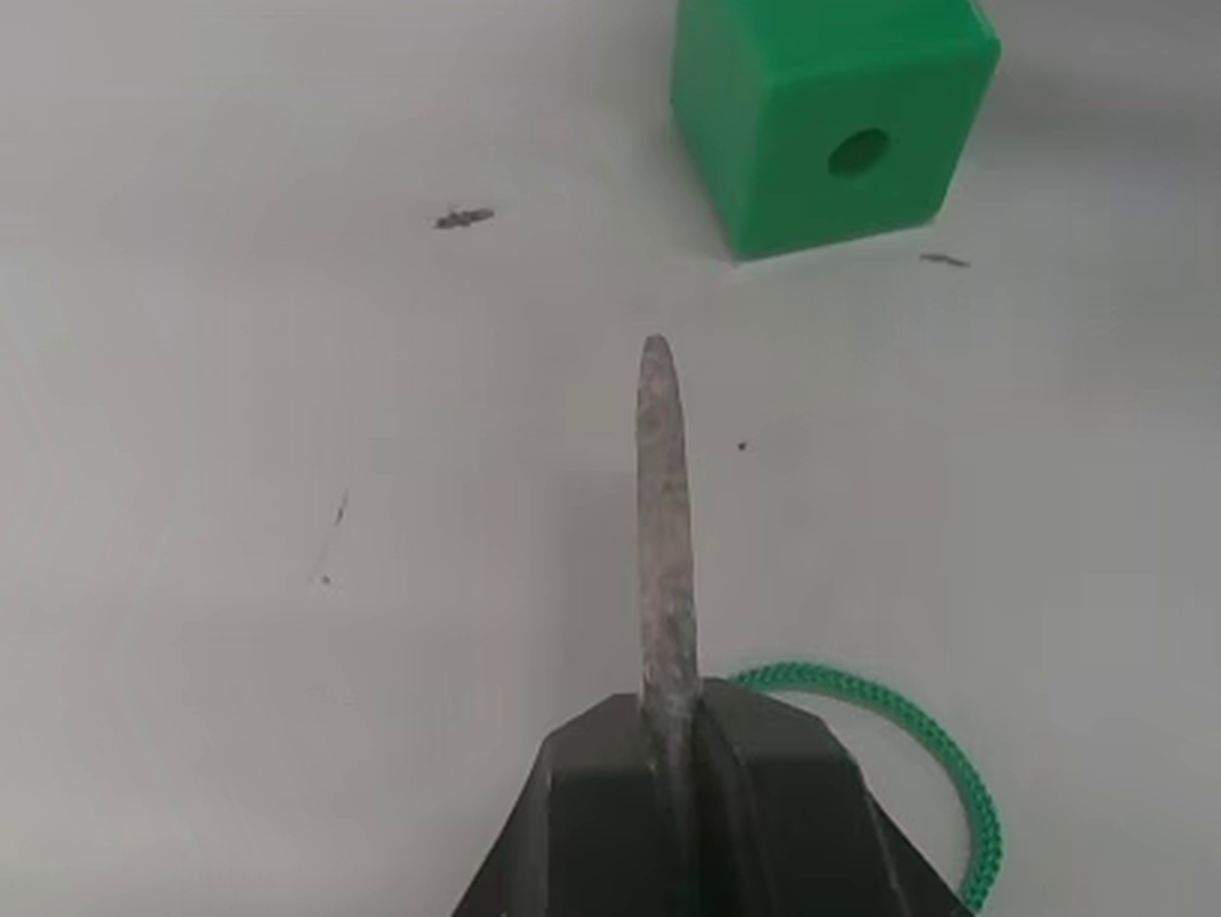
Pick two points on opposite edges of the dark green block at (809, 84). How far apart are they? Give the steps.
Real size ≈ 4.3 cm
Edge pixels: (671, 84), (990, 84)
Size in the image = 990 - 671 = 319 px
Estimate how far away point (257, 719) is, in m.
0.13
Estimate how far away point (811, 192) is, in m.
0.15
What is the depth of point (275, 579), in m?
0.14
